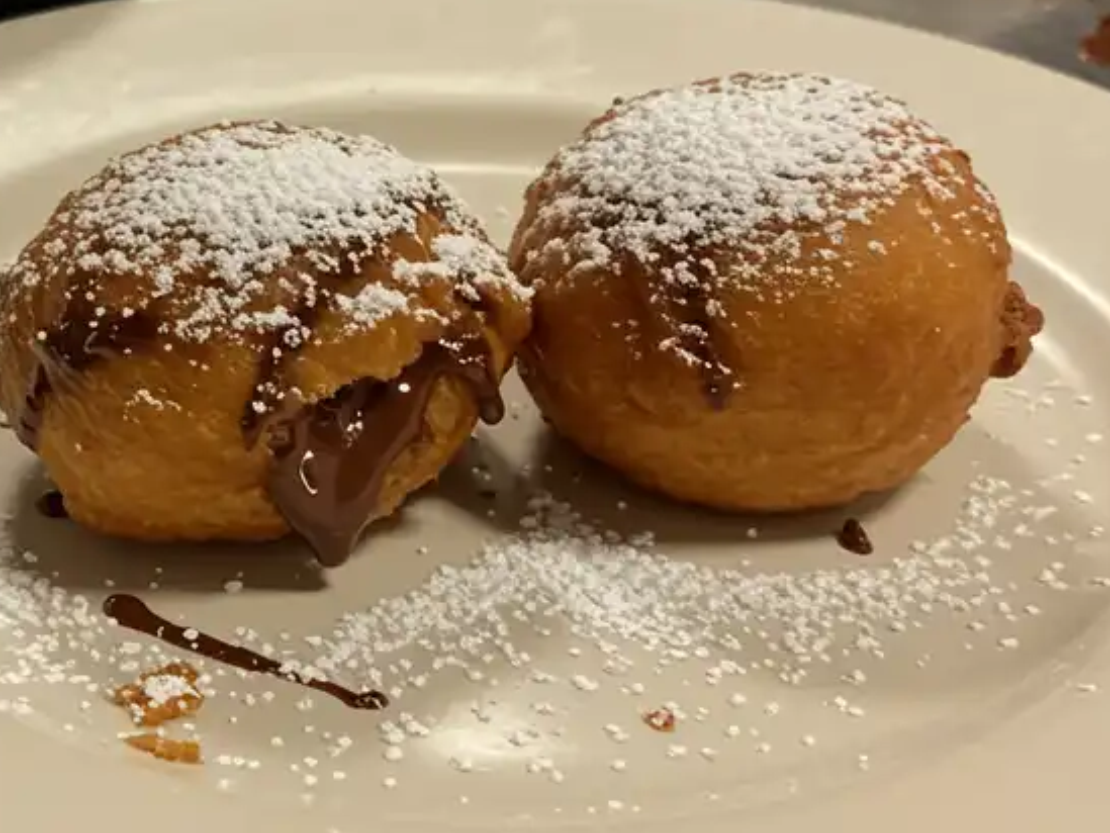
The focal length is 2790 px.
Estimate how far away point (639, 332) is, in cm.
35.6
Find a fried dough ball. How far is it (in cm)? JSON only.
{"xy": [251, 336], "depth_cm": 34.3}
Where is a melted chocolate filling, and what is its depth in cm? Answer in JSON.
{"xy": [366, 443], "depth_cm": 34.9}
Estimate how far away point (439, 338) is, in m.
0.352
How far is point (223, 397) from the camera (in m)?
0.343
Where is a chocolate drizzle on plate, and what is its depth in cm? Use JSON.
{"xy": [229, 652], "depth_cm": 34.4}
